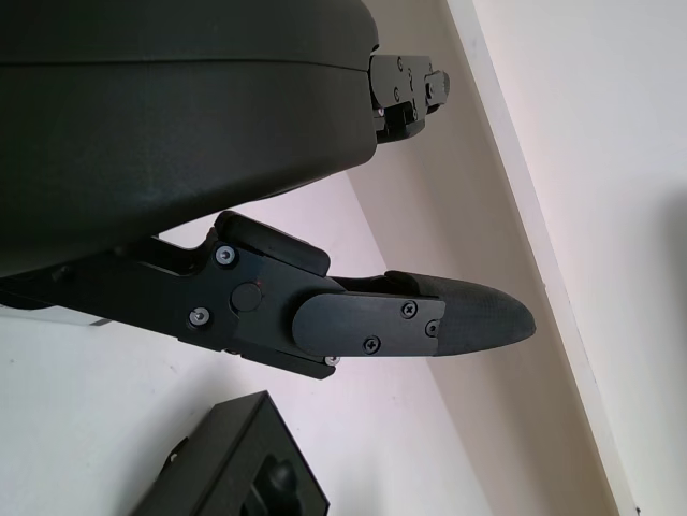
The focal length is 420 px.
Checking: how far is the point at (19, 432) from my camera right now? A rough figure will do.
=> Around 129 mm
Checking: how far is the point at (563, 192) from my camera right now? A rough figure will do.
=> Around 417 mm
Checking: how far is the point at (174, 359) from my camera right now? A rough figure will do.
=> Around 190 mm
